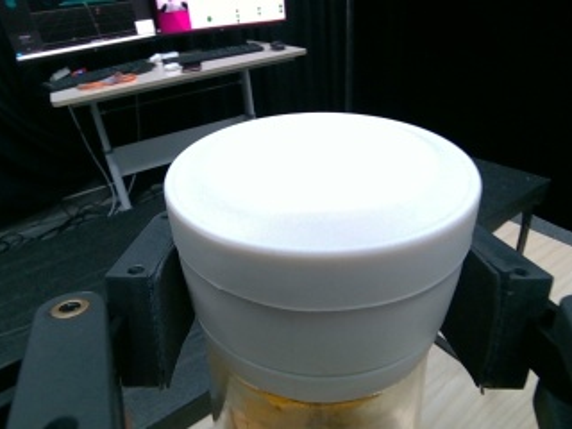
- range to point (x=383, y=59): 162 cm
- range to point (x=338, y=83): 248 cm
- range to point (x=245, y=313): 6 cm
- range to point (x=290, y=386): 7 cm
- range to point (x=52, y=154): 186 cm
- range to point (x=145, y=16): 160 cm
